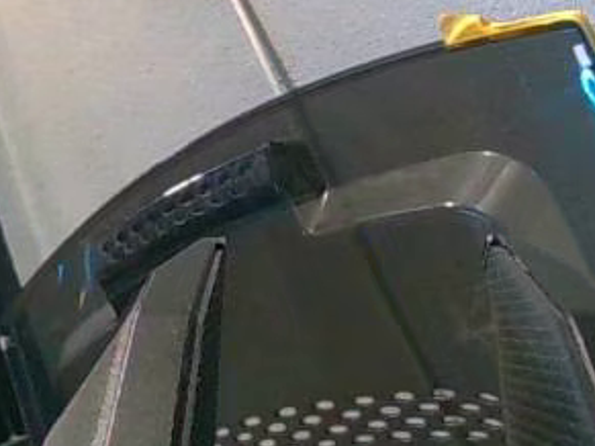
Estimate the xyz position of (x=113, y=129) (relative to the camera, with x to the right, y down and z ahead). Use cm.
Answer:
(-17.0, -8.6, 75.7)

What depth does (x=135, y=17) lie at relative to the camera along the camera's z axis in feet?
2.339

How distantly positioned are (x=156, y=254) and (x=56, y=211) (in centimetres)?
41.6

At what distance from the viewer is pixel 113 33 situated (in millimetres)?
736

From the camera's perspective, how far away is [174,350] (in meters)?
0.084

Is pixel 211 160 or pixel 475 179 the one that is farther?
pixel 211 160

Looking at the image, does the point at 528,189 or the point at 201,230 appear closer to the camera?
the point at 528,189

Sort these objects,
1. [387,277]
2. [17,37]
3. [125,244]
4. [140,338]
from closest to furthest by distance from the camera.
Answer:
[140,338]
[387,277]
[125,244]
[17,37]

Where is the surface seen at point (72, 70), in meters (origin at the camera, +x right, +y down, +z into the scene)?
(-0.216, -0.146, 0.779)

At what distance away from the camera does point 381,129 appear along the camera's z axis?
14.24 inches

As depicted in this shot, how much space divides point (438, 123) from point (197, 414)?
11.04 inches

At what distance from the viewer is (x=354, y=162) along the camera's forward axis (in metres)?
0.373

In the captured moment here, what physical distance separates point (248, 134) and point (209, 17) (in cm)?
28.9

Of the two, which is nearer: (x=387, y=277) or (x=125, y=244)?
(x=387, y=277)

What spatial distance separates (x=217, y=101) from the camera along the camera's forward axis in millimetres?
669

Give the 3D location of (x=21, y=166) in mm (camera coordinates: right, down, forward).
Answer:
(-290, -59, 858)

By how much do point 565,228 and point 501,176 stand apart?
0.031 metres

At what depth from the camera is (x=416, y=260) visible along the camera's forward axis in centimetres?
36.4

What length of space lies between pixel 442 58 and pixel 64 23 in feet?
1.756

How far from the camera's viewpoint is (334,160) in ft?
1.240

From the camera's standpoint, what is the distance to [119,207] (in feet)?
1.531

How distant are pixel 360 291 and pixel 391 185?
54 mm

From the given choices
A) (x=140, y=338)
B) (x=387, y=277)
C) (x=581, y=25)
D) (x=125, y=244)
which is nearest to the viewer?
(x=140, y=338)
